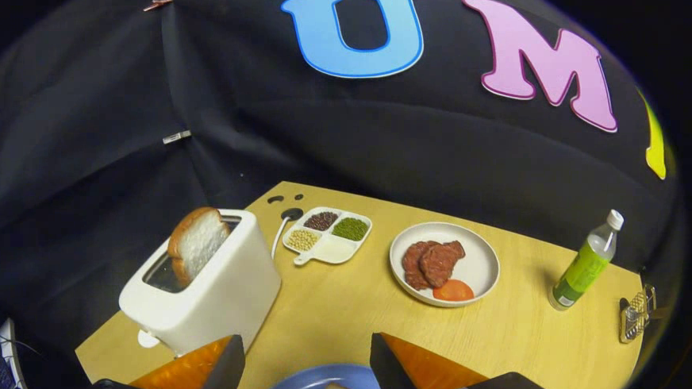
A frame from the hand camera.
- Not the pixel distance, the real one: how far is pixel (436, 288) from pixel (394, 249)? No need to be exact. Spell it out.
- eleven centimetres
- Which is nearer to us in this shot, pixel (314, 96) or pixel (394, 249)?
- pixel (394, 249)
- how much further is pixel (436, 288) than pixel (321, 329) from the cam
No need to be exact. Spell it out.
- five centimetres
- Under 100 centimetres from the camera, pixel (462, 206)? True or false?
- true
